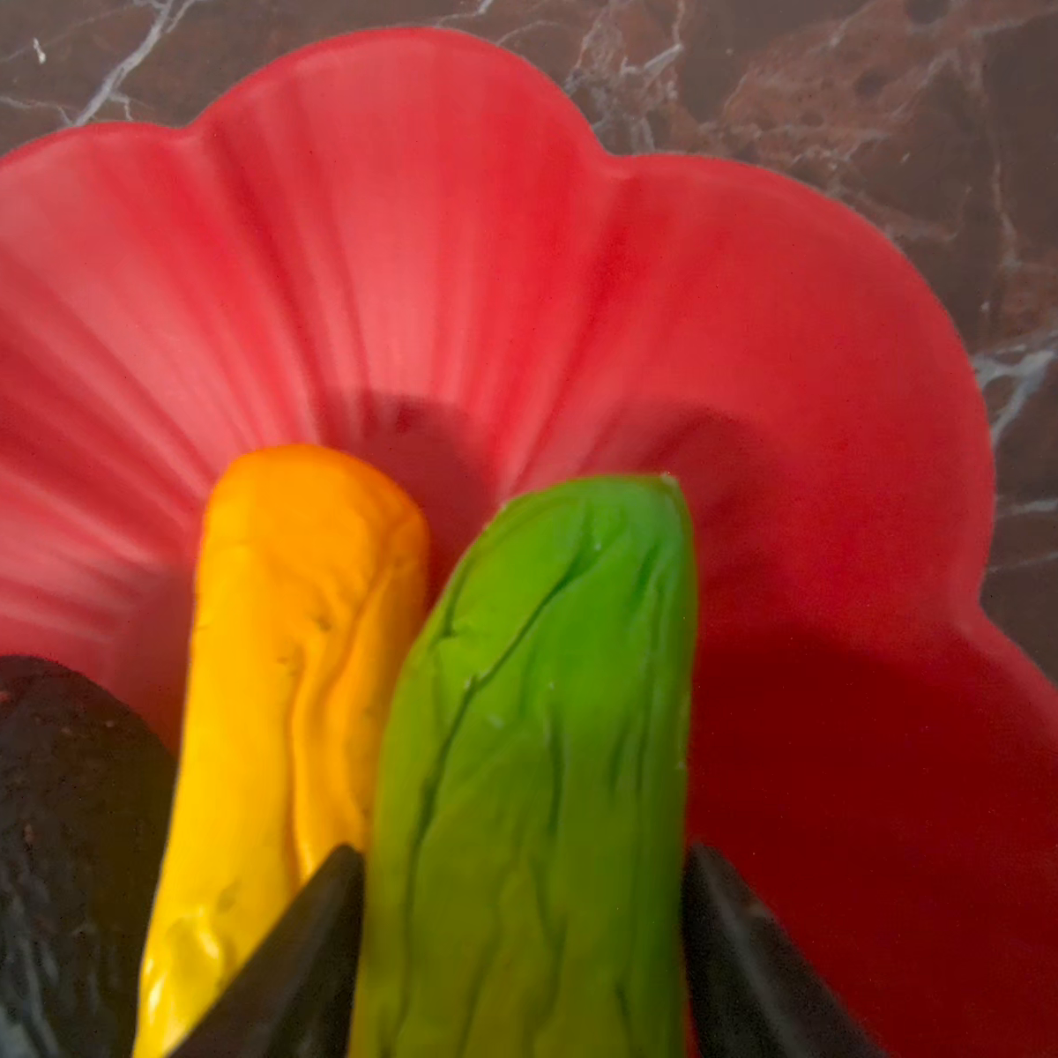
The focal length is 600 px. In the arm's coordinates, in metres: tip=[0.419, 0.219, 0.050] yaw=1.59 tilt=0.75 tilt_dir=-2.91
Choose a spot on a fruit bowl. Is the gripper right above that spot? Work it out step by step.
Fruit bowl: at (376, 266)
Where the gripper would land: (508, 873)
Offset right in the picture: about -0.032 m
Offset up in the picture: about 0.114 m
Picture right, in the arm's axes = (cos(yaw), sin(yaw)) = (cos(1.59), sin(1.59)) = (-0.019, 1.000)
Picture up, in the arm's axes = (-sin(yaw), cos(yaw)) = (-1.000, -0.019)
Move = offset right * picture right + offset up * picture up = -0.032 * (-0.019, 1.000) + 0.114 * (-1.000, -0.019) = (-0.113, -0.034) m
New position = tip + move = (0.419, 0.219) + (-0.113, -0.034) = (0.306, 0.185) m
Distance to move = sqrt((-0.113)^2 + (-0.034)^2) = 0.118 m
Lined up (within 0.02 m)? 0.118 >= 0.02, so no
